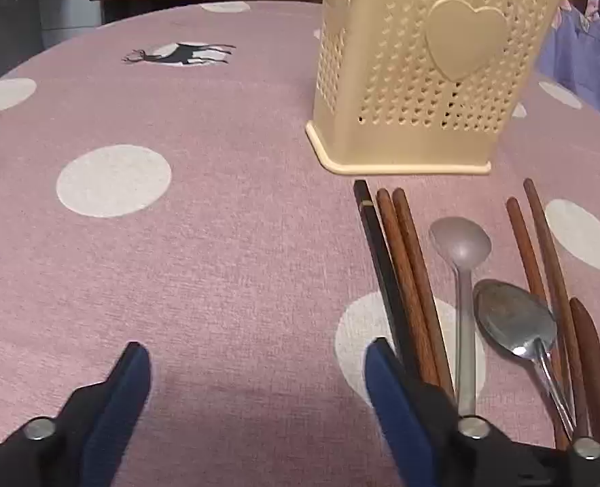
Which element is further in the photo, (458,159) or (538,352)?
(458,159)

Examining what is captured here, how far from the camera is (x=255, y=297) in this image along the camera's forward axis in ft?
0.600

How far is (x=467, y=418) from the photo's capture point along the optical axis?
0.079 m

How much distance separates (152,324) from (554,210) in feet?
0.906

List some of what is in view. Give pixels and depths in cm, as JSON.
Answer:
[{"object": "steel spoon", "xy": [515, 320], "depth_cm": 17.8}, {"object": "pale spoon", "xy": [461, 253], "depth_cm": 21.8}]

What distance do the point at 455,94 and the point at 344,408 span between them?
7.43 inches

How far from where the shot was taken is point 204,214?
0.703 feet

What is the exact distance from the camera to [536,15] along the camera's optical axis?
0.625 ft

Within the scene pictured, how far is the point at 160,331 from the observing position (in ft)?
0.535

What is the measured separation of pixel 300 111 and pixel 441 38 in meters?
0.135

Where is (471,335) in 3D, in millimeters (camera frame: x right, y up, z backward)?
(81, -43, -181)

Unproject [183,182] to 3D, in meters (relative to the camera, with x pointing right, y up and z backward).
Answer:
(-0.067, 0.035, -0.231)

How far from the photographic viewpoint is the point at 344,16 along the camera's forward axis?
195 millimetres

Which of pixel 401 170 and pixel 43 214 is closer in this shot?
pixel 43 214

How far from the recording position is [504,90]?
232mm

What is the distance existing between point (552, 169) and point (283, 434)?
0.311 meters

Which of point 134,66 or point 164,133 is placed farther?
point 134,66

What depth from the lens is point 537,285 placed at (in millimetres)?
206
